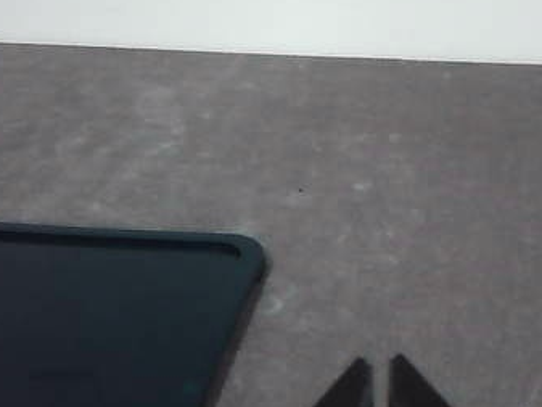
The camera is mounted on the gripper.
nearer the camera, point (15, 325) or point (443, 32) ... point (15, 325)
dist the tray at (28, 338) to point (433, 343) (mm) ... 186
sensor-to-tray at (28, 338) distance (mm) ... 353
est. distance point (443, 32) to point (499, 283) (mm) ... 379
point (333, 15) depth from viewpoint (mm) ... 698
depth to point (298, 36) (mm) ... 716
which farther point (433, 343) vs point (89, 15) ... point (89, 15)
distance from camera to point (499, 283) (mm) ... 366
